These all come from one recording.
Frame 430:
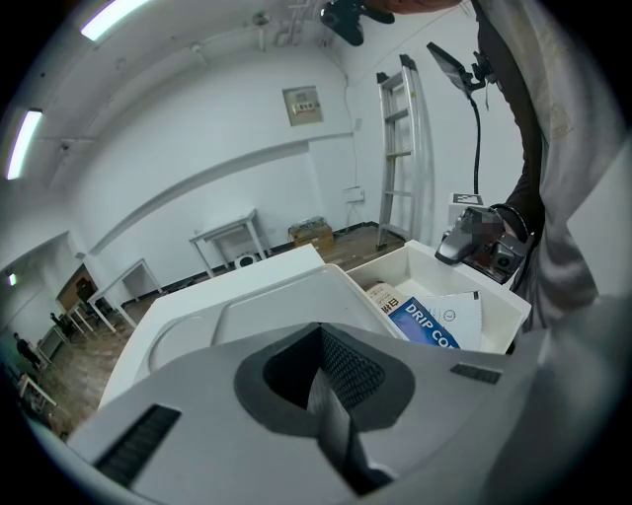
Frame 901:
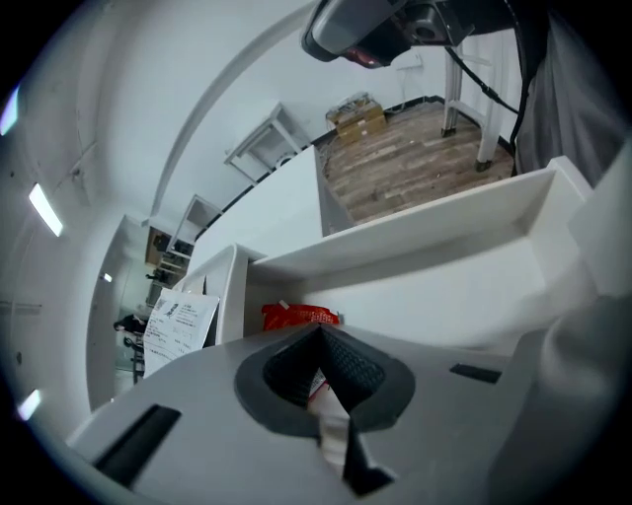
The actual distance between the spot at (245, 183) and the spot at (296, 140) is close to 1.15 m.
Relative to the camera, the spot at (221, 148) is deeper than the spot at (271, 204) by 1.43 m.
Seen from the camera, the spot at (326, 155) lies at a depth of 1.60 m.
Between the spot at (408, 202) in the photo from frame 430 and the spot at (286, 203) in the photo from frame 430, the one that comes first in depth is the spot at (408, 202) in the photo from frame 430.
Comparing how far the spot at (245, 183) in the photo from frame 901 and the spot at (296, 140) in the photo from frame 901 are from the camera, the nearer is the spot at (296, 140) in the photo from frame 901.
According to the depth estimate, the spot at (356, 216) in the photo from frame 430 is 2.34 m from the camera.
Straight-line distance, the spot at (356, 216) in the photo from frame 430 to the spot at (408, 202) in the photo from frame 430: 0.96 m.
